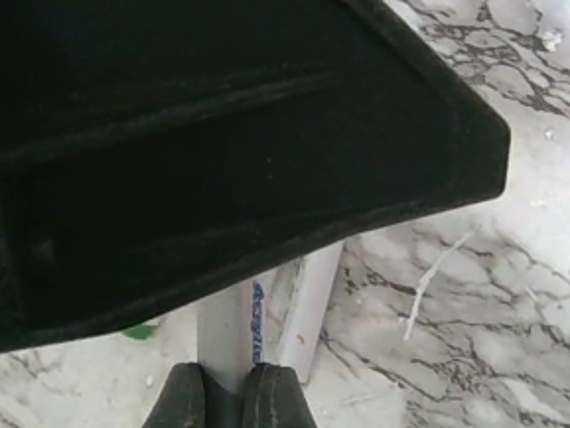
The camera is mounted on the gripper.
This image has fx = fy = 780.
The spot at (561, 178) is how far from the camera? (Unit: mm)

242 mm.

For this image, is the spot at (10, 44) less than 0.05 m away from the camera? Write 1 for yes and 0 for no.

0

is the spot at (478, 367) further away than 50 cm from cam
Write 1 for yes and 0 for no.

0

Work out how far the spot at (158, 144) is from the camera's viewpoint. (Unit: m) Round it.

0.10 m.

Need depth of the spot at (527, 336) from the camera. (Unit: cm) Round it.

24 cm.

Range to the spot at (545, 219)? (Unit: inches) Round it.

10 in.

